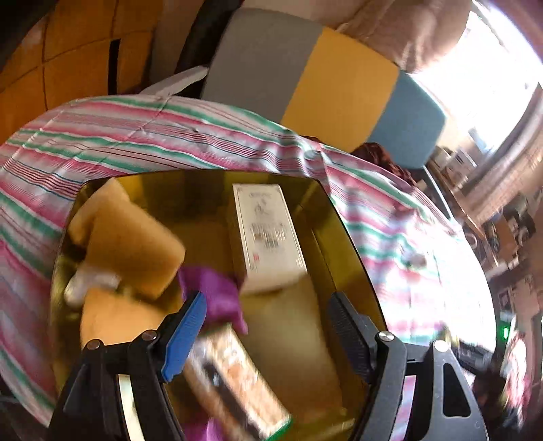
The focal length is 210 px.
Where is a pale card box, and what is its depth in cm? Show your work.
Location: (268, 237)
Edge pixels: (240, 239), (296, 235)
Apparent span = √((296 − 240)² + (239 − 235)²) = 56 px
Real span ≈ 4.8 cm
Distance from the camera = focal length × real span / apparent span = 210 × 4.8 / 56 = 18.0 cm
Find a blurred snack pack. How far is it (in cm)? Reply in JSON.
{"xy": [238, 380], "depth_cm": 11.9}
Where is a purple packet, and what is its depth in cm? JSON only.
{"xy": [217, 295], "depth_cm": 14.6}
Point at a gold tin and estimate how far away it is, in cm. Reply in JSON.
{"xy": [329, 237], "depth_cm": 21.8}
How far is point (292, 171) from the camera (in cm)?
29.6
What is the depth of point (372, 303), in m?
0.166
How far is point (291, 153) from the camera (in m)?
0.318
